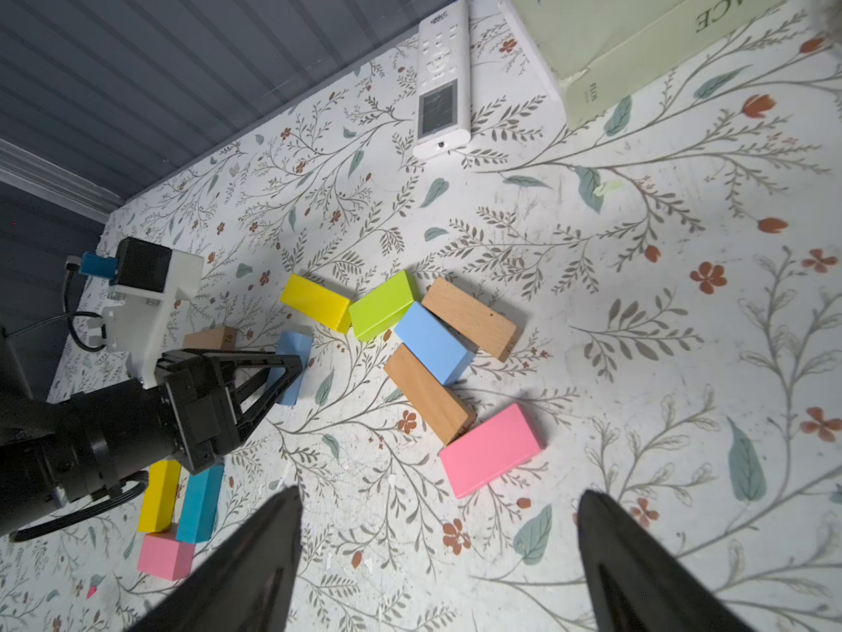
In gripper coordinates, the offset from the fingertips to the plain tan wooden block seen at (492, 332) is 31mm right, 31mm down and 145mm forward.
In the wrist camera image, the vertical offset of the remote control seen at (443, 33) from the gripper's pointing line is 158mm up.
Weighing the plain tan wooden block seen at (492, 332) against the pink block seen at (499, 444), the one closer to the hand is the pink block.
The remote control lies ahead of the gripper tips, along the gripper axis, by 356mm.
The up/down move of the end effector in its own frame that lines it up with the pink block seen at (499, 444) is 76mm down.
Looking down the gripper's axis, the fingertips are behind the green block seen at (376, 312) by 195mm.
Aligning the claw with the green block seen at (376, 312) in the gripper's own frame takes 57mm left and 43mm down.
